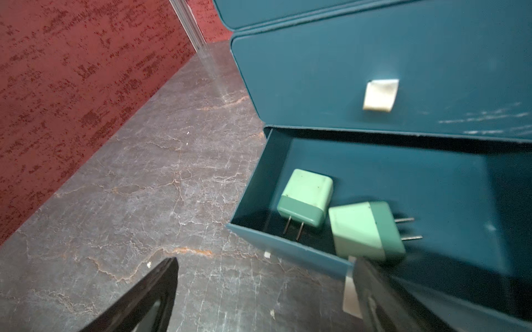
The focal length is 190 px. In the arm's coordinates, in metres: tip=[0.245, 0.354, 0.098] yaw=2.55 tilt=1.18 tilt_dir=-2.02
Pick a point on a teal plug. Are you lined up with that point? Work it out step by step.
Teal plug: at (366, 235)
Spot straight below the gripper: (297, 293)
Gap right in the picture: about 0.061 m
Gap up in the picture: about 0.029 m
Picture right, in the arm's axes = (cos(yaw), sin(yaw)) = (cos(2.55), sin(2.55)) = (-0.830, 0.558)
Picture up, in the arm's axes = (-sin(yaw), cos(yaw)) = (-0.558, -0.830)
Move = gap right * picture right + gap up * picture up = 0.061 * (-0.830, 0.558) + 0.029 * (-0.558, -0.830) = (-0.067, 0.010) m
Goal = tip + move = (0.245, 0.354) + (-0.067, 0.010) = (0.178, 0.364) m
Length of the move = sqrt((-0.067)^2 + 0.010^2) = 0.068 m
Lined up (within 0.02 m)? 0.068 >= 0.02, so no
